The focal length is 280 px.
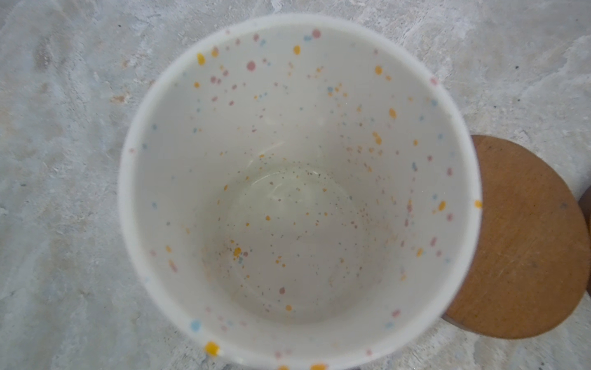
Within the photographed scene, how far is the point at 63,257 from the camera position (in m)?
0.162

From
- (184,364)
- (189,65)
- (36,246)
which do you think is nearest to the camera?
(189,65)

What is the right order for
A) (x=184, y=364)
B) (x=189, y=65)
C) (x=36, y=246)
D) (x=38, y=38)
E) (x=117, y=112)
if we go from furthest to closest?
1. (x=38, y=38)
2. (x=117, y=112)
3. (x=36, y=246)
4. (x=184, y=364)
5. (x=189, y=65)

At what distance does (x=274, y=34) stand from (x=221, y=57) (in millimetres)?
16

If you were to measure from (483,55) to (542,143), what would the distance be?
0.071 metres

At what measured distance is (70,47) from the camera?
211mm

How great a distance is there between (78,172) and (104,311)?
0.084 m

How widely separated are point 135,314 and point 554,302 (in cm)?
22.4

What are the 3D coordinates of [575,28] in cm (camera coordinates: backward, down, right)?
(-21.2, -10.9, 21.0)

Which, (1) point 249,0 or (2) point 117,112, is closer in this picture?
(2) point 117,112

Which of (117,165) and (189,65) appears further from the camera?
(117,165)

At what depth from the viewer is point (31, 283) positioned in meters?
0.157

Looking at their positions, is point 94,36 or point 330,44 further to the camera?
point 94,36

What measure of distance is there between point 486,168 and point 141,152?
179 millimetres

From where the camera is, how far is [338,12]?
0.718 feet

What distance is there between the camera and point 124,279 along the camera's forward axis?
157 millimetres

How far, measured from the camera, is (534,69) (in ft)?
0.657

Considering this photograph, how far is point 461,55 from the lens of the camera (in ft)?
0.671

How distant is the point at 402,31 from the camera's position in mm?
212

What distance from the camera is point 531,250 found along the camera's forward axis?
149 millimetres

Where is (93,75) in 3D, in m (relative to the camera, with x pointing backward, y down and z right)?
(-0.203, -0.073, -0.144)

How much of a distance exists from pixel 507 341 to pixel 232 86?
0.593ft

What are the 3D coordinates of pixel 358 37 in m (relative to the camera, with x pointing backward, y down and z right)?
(-0.078, -0.038, 0.017)
